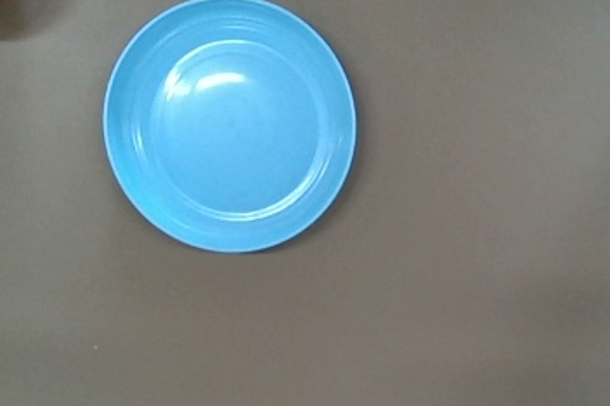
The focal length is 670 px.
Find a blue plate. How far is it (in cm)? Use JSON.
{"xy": [229, 103], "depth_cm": 54.6}
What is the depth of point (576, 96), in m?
0.543
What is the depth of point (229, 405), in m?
0.590
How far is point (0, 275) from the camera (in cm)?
57.3
